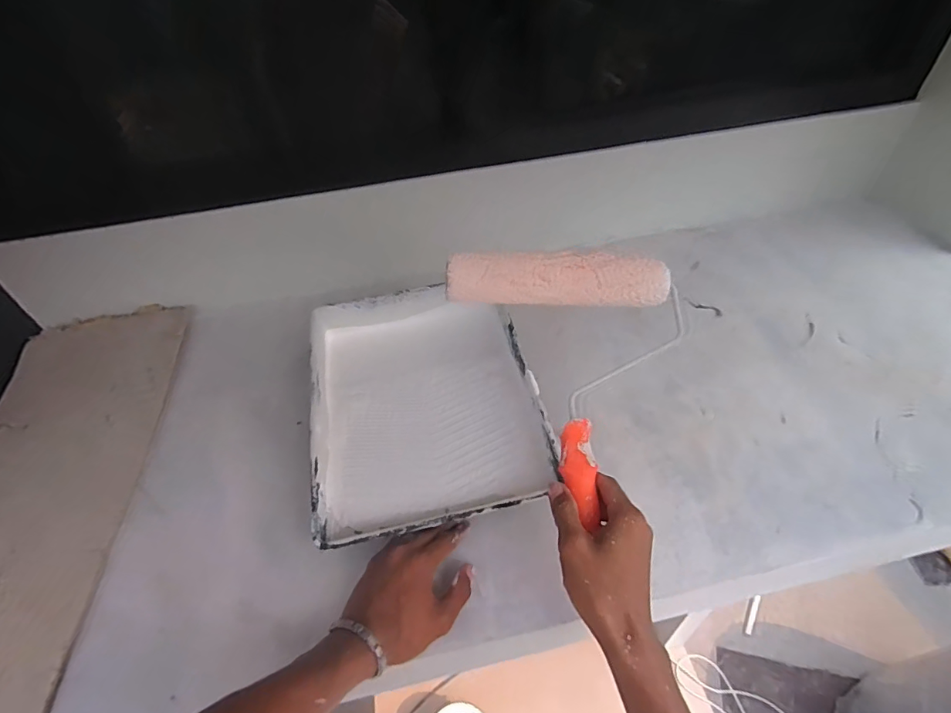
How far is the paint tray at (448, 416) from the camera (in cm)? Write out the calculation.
Endpoints: (438, 284), (436, 526)
Actual size ~ 31.8 cm
Size in pixels = sqrt((438 - 436)**2 + (526 - 284)**2) = 242 px
Focal length ~ 460 px
Distance = focal length * actual size / size in pixels = 460 * 31.8 / 242 = 60.4 cm
